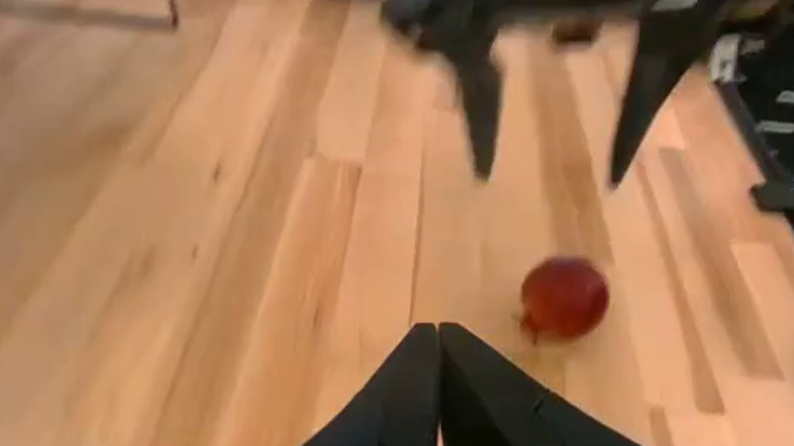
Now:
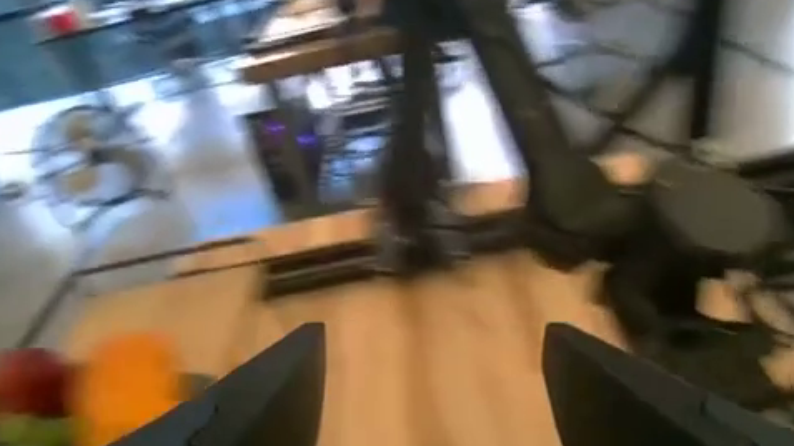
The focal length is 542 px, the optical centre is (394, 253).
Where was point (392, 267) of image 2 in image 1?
out of view
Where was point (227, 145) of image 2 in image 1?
out of view
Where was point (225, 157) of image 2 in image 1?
out of view
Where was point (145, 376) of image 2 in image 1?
out of view
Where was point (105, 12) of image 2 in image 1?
out of view
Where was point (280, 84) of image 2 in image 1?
out of view
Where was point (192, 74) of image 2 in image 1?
out of view
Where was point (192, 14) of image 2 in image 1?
out of view
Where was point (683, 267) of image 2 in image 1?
moved
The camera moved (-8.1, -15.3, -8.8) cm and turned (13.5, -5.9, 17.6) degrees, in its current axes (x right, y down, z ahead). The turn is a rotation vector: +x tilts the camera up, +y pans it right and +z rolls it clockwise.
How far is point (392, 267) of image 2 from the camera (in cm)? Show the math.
Same point in image 1: out of view, so can't triangulate
Depth ≈ 73.3 cm
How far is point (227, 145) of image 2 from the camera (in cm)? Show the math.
Same point in image 1: out of view, so can't triangulate
Depth ≈ 346.4 cm
